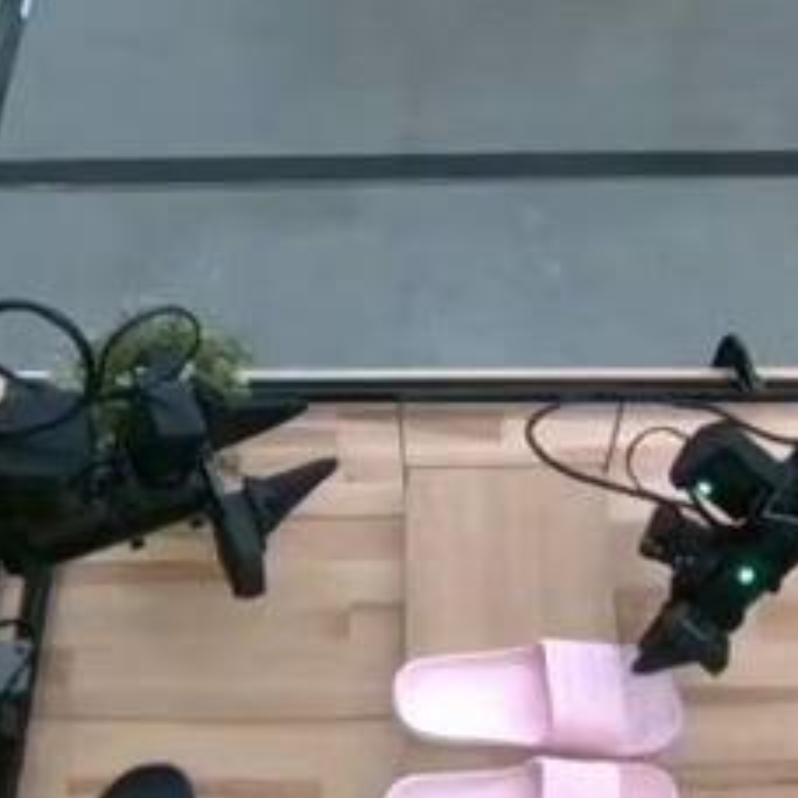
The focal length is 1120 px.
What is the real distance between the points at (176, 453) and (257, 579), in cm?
9.3
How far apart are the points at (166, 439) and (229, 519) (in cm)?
6.4
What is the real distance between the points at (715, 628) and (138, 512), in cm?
45.3
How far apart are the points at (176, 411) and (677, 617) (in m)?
0.419
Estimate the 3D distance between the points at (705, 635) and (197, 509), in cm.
40.1
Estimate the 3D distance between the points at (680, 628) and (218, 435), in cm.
38.0
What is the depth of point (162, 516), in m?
0.718
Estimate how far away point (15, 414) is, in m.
0.631
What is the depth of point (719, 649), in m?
0.869
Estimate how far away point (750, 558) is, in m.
0.901
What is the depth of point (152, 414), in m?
0.666
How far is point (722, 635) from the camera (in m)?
0.884
